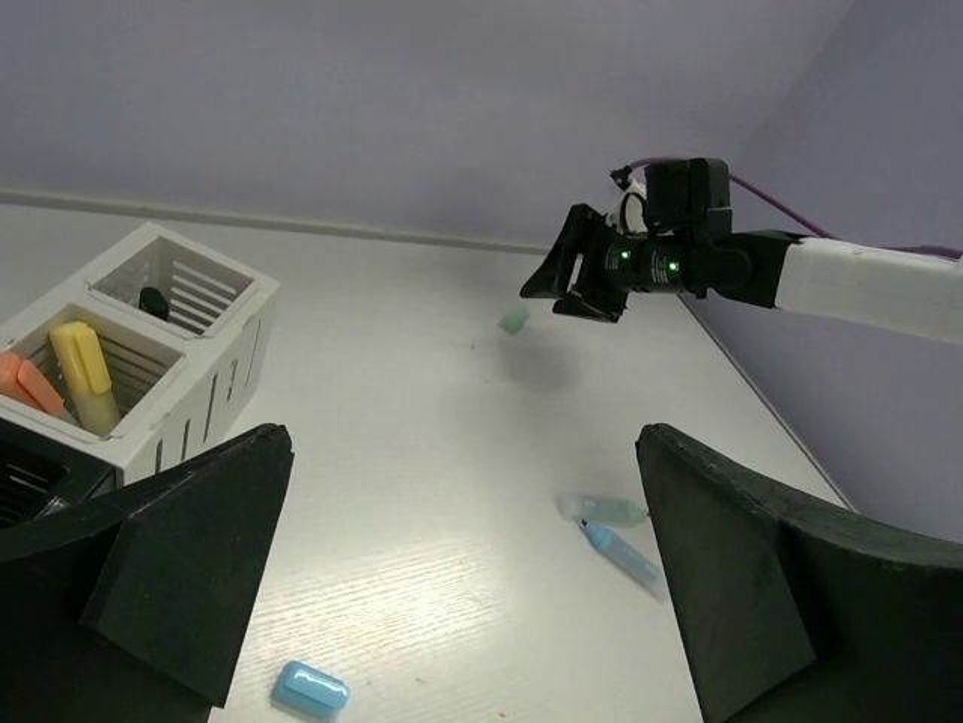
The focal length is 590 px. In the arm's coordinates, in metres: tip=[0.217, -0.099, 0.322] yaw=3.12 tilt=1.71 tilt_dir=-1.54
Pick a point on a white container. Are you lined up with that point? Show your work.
White container: at (185, 372)
Going straight down, the gripper lands: below the picture
Gap right in the picture ≈ -0.115 m
Gap up in the picture ≈ 0.164 m
Picture right, in the arm's axes = (cos(yaw), sin(yaw)) = (cos(3.12), sin(3.12)) = (-1.000, 0.022)
Picture up, in the arm's axes = (-sin(yaw), cos(yaw)) = (-0.022, -1.000)
Move = gap right * picture right + gap up * picture up = -0.115 * (-1.000, 0.022) + 0.164 * (-0.022, -1.000) = (0.111, -0.167) m
New position = tip + move = (0.217, -0.099) + (0.111, -0.167) = (0.328, -0.266) m
Length of the move = sqrt(0.111^2 + (-0.167)^2) = 0.201 m
Lined up (within 0.02 m)? 0.201 >= 0.02, so no
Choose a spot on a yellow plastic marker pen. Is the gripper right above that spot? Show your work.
Yellow plastic marker pen: at (75, 342)
Going straight down, the gripper lands: below the picture
Gap right in the picture ≈ -0.180 m
Gap up in the picture ≈ 0.169 m
Picture right, in the arm's axes = (cos(yaw), sin(yaw)) = (cos(3.12), sin(3.12)) = (-1.000, 0.022)
Picture up, in the arm's axes = (-sin(yaw), cos(yaw)) = (-0.022, -1.000)
Move = gap right * picture right + gap up * picture up = -0.180 * (-1.000, 0.022) + 0.169 * (-0.022, -1.000) = (0.176, -0.173) m
New position = tip + move = (0.217, -0.099) + (0.176, -0.173) = (0.393, -0.272) m
Length of the move = sqrt(0.176^2 + (-0.173)^2) = 0.247 m
Lined up (within 0.02 m)? 0.247 >= 0.02, so no
